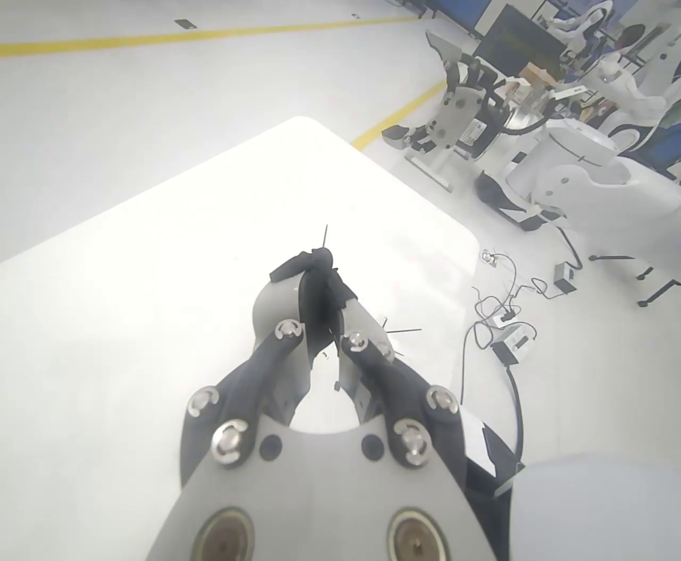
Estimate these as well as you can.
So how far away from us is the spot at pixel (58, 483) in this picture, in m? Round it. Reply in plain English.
Along the camera's viewing axis, the spot at pixel (58, 483) is 0.2 m out.
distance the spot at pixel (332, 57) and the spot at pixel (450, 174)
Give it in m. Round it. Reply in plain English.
A straight line from the spot at pixel (332, 57) to the spot at pixel (450, 174) would be 1.7 m long.
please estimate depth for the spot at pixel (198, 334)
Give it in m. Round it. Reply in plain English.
The depth of the spot at pixel (198, 334) is 0.3 m.
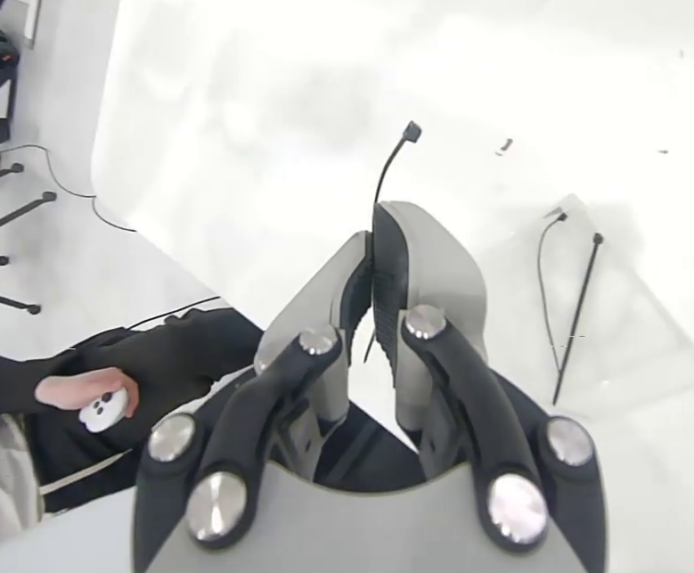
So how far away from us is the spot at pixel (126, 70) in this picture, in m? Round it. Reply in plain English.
Along the camera's viewing axis, the spot at pixel (126, 70) is 0.4 m out.
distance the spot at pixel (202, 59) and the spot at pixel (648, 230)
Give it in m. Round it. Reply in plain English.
A straight line from the spot at pixel (202, 59) to the spot at pixel (648, 230) would be 0.4 m long.
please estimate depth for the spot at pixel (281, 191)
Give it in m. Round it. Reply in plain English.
The depth of the spot at pixel (281, 191) is 0.3 m.
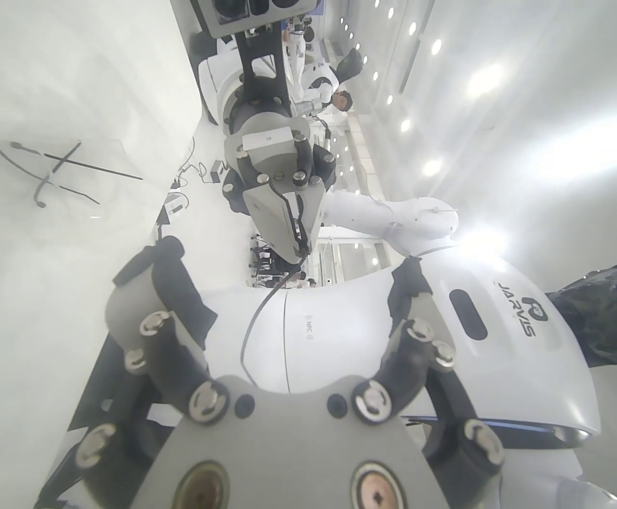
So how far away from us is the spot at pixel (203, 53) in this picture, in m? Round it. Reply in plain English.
Along the camera's viewing axis, the spot at pixel (203, 53) is 1.7 m out.
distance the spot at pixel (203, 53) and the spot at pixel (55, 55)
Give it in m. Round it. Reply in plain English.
A straight line from the spot at pixel (203, 53) to the spot at pixel (55, 55) would be 2.1 m long.
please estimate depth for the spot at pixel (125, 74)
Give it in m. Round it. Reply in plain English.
The depth of the spot at pixel (125, 74) is 0.3 m.
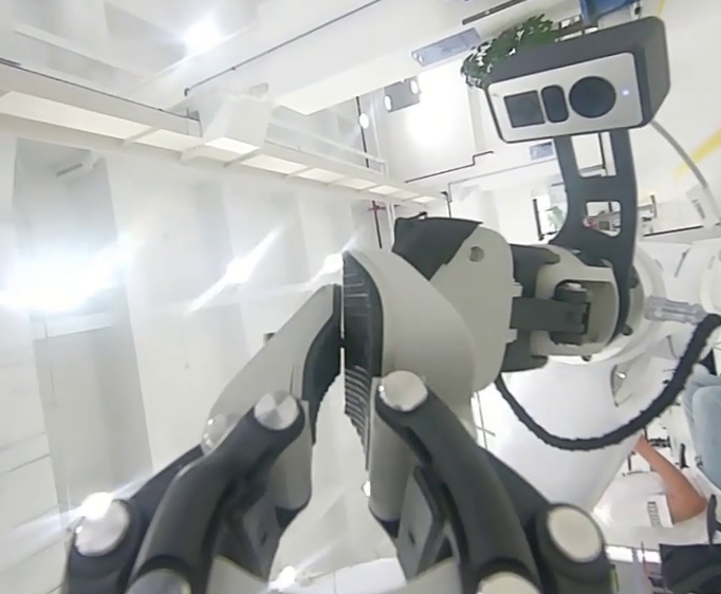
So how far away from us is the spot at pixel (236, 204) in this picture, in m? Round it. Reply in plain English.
Along the camera's viewing axis, the spot at pixel (236, 204) is 6.2 m out.
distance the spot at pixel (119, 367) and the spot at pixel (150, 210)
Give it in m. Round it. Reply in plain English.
A straight line from the spot at pixel (119, 367) to the spot at pixel (150, 210) would be 1.8 m long.
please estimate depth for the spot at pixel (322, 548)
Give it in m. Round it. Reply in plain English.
The depth of the spot at pixel (322, 548) is 5.8 m.
